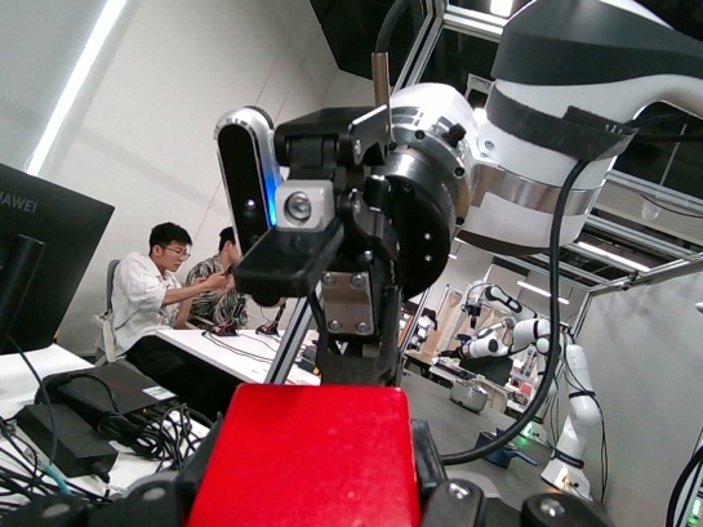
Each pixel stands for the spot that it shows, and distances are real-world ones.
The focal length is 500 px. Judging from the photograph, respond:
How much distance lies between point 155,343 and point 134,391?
43.36 inches

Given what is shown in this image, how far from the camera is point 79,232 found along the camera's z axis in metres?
0.948

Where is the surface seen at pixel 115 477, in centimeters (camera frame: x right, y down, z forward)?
(-39.7, 36.0, 83.8)

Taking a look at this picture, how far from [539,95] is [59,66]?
276.5 centimetres

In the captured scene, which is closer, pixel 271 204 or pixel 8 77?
pixel 271 204

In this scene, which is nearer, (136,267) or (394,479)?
(394,479)

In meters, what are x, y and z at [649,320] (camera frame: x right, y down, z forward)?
(1.524, 0.290, 2.546)

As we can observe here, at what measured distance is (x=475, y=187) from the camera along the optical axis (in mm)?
328

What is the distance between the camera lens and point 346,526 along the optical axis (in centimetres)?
10.8

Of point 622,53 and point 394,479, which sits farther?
point 622,53

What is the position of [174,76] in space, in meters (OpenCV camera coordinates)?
(-1.102, -1.166, 3.083)

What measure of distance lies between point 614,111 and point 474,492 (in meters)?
0.255

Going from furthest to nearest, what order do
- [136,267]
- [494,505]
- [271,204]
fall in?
[136,267]
[271,204]
[494,505]

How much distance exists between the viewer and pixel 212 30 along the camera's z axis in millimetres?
3258

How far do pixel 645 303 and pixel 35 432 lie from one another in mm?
2837

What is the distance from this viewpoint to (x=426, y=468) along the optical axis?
5.06 inches

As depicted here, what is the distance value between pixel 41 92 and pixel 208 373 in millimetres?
1598

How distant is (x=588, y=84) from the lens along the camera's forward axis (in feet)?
0.928

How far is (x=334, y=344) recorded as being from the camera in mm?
257

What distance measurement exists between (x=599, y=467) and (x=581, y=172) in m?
2.430

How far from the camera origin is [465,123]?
316 millimetres

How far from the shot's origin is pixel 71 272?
96.4cm

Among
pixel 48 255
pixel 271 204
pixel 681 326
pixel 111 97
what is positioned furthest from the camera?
pixel 111 97
